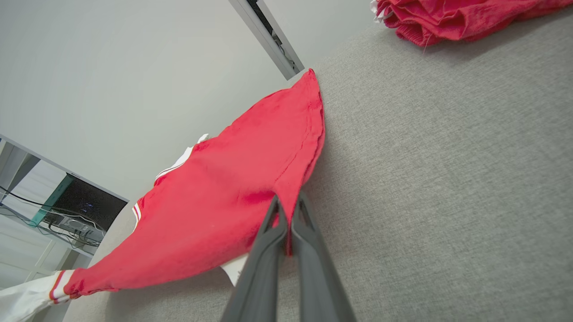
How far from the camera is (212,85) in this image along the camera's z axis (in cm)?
69.3

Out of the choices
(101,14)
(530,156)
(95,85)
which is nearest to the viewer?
(530,156)

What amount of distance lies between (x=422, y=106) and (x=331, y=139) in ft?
0.266

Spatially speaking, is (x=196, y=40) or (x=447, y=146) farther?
(x=196, y=40)

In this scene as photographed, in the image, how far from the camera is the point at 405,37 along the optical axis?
0.242m

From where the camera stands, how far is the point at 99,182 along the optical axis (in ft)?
3.043

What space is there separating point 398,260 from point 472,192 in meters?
0.059

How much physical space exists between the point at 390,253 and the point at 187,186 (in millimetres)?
303

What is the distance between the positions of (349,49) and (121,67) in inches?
26.26

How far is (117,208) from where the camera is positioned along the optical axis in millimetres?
1328

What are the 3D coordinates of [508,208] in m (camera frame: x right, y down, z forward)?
(0.118, 0.026, 0.113)

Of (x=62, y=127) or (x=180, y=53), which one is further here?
(x=62, y=127)

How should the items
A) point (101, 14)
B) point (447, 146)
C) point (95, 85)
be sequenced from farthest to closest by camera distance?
1. point (95, 85)
2. point (101, 14)
3. point (447, 146)

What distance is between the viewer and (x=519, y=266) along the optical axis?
99mm

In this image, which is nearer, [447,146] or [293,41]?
[447,146]

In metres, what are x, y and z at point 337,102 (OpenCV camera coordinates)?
(0.059, -0.066, 0.254)

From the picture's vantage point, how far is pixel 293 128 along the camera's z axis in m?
0.257

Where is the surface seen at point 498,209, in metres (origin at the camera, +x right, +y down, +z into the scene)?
(0.114, 0.027, 0.115)

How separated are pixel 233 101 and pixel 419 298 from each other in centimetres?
71.6

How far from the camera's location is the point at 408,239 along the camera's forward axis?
0.134m

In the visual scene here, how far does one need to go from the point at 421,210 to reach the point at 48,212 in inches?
66.75

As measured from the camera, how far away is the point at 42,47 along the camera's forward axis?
577 millimetres

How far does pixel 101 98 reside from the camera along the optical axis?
2.271 ft
